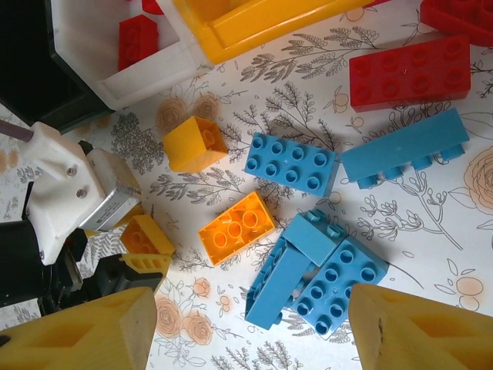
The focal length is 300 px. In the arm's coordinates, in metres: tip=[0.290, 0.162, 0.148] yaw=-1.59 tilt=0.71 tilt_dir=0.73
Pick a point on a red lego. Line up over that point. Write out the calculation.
Red lego: pixel (408, 73)
Spot straight below the gripper: (337, 249)
Offset right in the picture ~ 0.044 m
Offset up in the picture ~ 0.104 m
Picture right, in the arm's axes = (cos(yaw), sin(yaw)) = (cos(-1.59), sin(-1.59)) = (-0.019, -1.000)
Picture up, in the arm's axes = (-sin(yaw), cos(yaw)) = (1.000, -0.019)
Move = offset right * picture right + offset up * picture up = 0.044 * (-0.019, -1.000) + 0.104 * (1.000, -0.019) = (0.103, -0.046) m
Target = tip + move = (0.290, 0.162) + (0.103, -0.046) = (0.393, 0.116) m
Length of the move = sqrt(0.103**2 + (-0.046)**2) = 0.113 m
Already lined up (within 0.02 m)? 0.113 >= 0.02, so no
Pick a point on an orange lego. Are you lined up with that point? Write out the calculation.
Orange lego: pixel (236, 227)
Spot straight below the gripper: (337, 249)
Offset right in the picture ~ -0.079 m
Offset up in the picture ~ 0.011 m
Picture right, in the arm's axes = (cos(yaw), sin(yaw)) = (cos(-1.59), sin(-1.59)) = (-0.019, -1.000)
Picture up, in the arm's axes = (-sin(yaw), cos(yaw)) = (1.000, -0.019)
Move = offset right * picture right + offset up * picture up = -0.079 * (-0.019, -1.000) + 0.011 * (1.000, -0.019) = (0.013, 0.079) m
Target = tip + move = (0.290, 0.162) + (0.013, 0.079) = (0.303, 0.241) m
Length of the move = sqrt(0.013**2 + 0.079**2) = 0.080 m
Lined up (within 0.02 m)? 0.080 >= 0.02, so no
